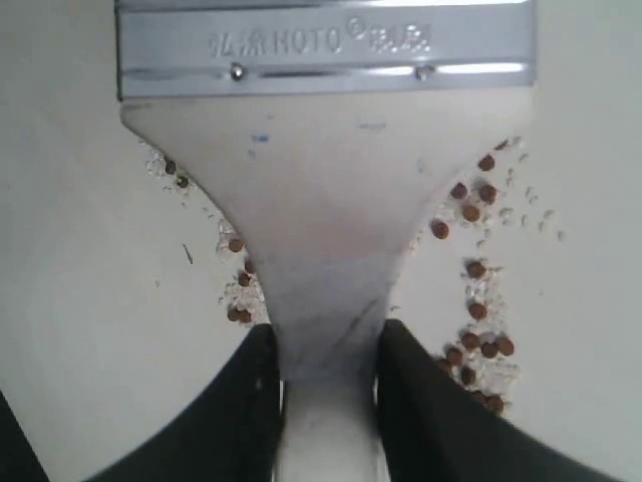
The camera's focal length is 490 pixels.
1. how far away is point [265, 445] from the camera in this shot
The depth is 0.097 m.
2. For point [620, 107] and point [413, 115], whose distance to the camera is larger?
Point [620, 107], it's more distant.
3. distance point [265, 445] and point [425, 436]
About 0.037 m, straight-line.
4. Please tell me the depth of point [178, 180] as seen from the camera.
Maybe 0.316 m.
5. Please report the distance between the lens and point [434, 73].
Somewhere near 0.092 m.
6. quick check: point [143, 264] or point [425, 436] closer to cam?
Point [425, 436], I think.
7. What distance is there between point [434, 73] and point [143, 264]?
Close to 0.282 m.
